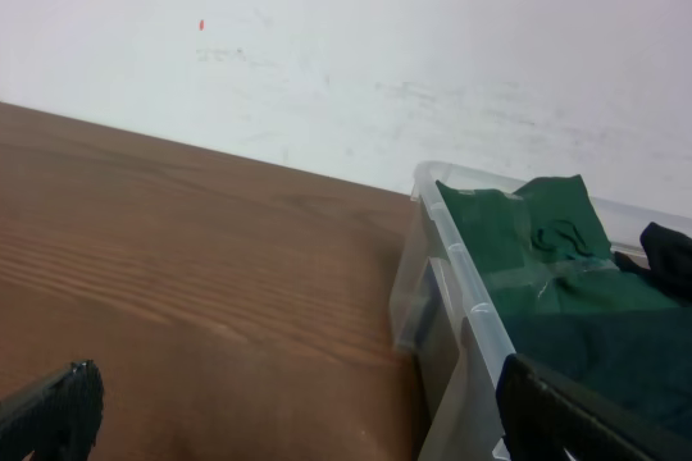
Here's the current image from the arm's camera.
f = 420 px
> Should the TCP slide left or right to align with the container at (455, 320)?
For the container, it's right.
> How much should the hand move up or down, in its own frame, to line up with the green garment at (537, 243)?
Move the gripper 2.5 inches down.
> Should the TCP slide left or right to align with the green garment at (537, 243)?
For the green garment at (537, 243), it's right.
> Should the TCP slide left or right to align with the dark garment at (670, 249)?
For the dark garment at (670, 249), it's right.
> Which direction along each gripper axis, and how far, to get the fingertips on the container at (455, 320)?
Go 3.5 inches right, 2.7 inches down and 4.3 inches forward.
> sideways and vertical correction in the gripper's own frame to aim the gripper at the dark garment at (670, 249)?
You'd move 11.5 inches right and 3.1 inches down.
